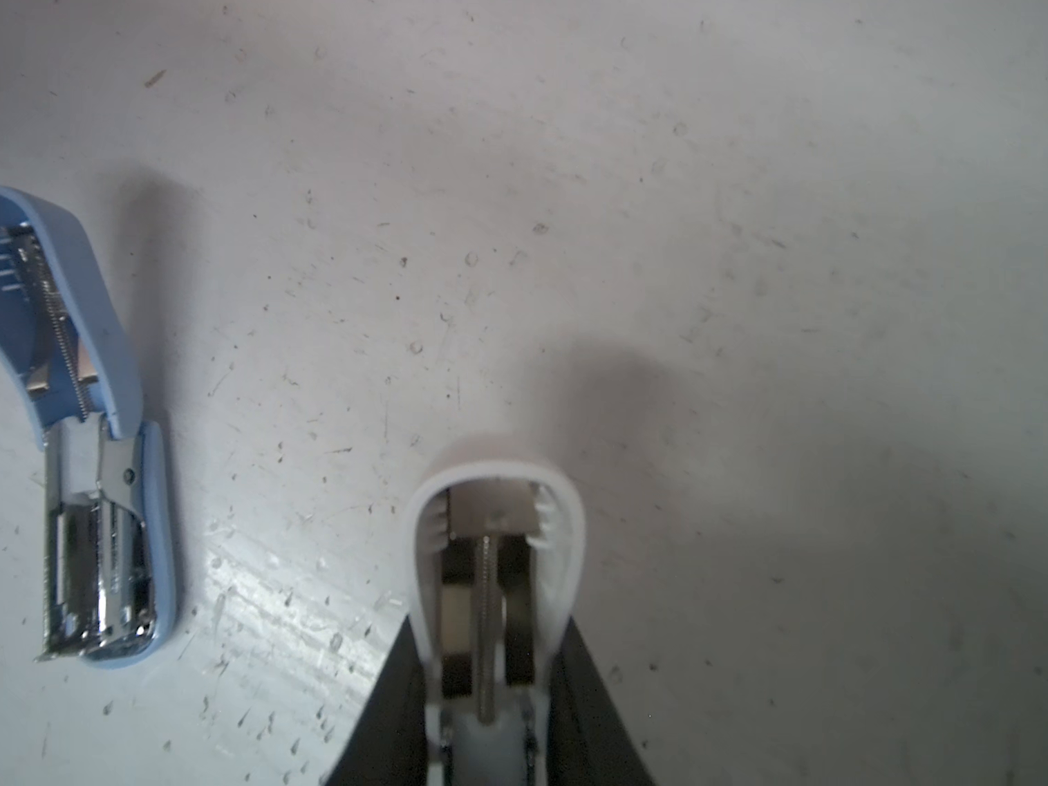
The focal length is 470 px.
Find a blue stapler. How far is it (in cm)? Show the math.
Location: (13, 250)
Opposite edges: (7, 187), (132, 663)
Apparent span = √((132 - 7)² + (663 - 187)²) = 492 px
True span ≈ 11.0 cm
Depth = focal length × true span / apparent span = 470 × 11.0 / 492 = 10.5 cm
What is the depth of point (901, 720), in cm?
11.0
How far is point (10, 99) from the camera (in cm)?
15.6
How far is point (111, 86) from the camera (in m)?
0.155
